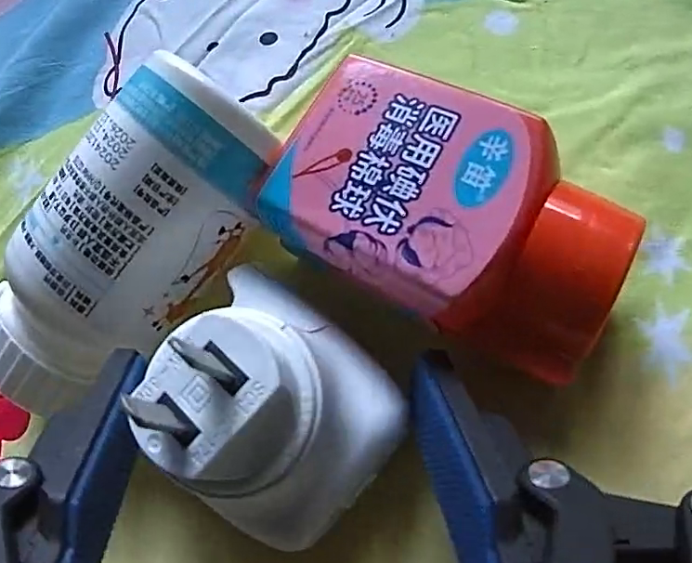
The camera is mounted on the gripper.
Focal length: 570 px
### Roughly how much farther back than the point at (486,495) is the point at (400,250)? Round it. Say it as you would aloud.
Three centimetres

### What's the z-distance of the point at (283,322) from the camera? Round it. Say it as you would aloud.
Eleven centimetres

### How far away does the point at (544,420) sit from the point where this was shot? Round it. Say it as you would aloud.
Thirteen centimetres

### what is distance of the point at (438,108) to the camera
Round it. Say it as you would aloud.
Twelve centimetres

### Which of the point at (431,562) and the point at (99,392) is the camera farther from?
The point at (431,562)

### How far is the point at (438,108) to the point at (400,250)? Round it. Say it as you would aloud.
Three centimetres

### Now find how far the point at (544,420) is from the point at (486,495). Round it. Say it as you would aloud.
Five centimetres

